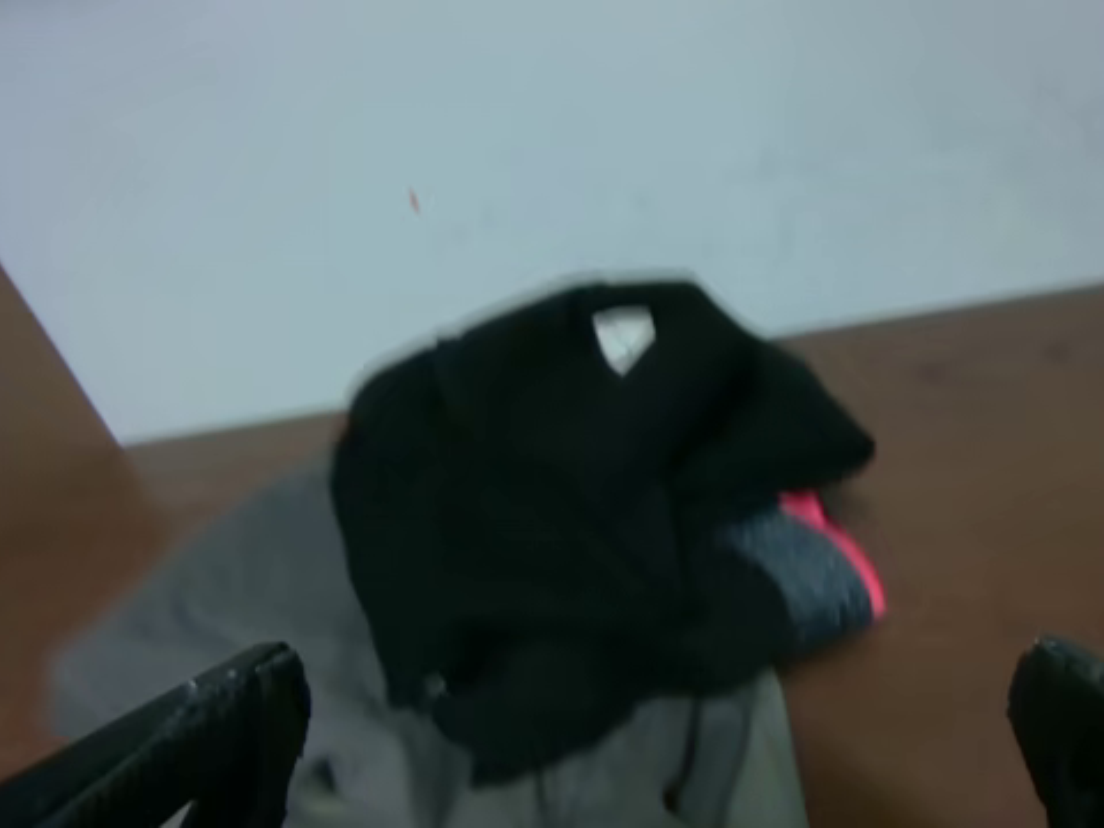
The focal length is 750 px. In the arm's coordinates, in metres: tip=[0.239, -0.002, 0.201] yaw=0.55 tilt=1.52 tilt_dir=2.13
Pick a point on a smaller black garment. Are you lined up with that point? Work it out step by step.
Smaller black garment: at (548, 474)
Where the gripper would land if lowered straight down: below the image
Offset right in the image ≈ -0.056 m
Offset up in the image ≈ 0.174 m
Image right, in the arm's axes = (cos(yaw), sin(yaw)) = (cos(0.55), sin(0.55)) = (0.853, 0.523)
Image up, in the arm's axes = (-sin(yaw), cos(yaw)) = (-0.523, 0.853)
Move = offset right × image right + offset up × image up = -0.056 × (0.853, 0.523) + 0.174 × (-0.523, 0.853) = (-0.139, 0.119) m
Target = tip + move = (0.239, -0.002) + (-0.139, 0.119) = (0.100, 0.117) m
Distance to move = √((-0.139)² + 0.119²) = 0.183 m
Lined up (within 0.02 m)? 0.183 ≥ 0.02, so no
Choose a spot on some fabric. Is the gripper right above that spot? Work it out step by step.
Fabric: at (251, 587)
Where the gripper would land if lowered straight down: below the image
Offset right in the image ≈ -0.200 m
Offset up in the image ≈ 0.180 m
Image right, in the arm's axes = (cos(yaw), sin(yaw)) = (cos(0.55), sin(0.55)) = (0.853, 0.523)
Image up, in the arm's axes = (-sin(yaw), cos(yaw)) = (-0.523, 0.853)
Move = offset right × image right + offset up × image up = -0.200 × (0.853, 0.523) + 0.180 × (-0.523, 0.853) = (-0.265, 0.049) m
Target = tip + move = (0.239, -0.002) + (-0.265, 0.049) = (-0.026, 0.047) m
Distance to move = √((-0.265)² + 0.049²) = 0.269 m
Lined up (within 0.02 m)? 0.269 ≥ 0.02, so no
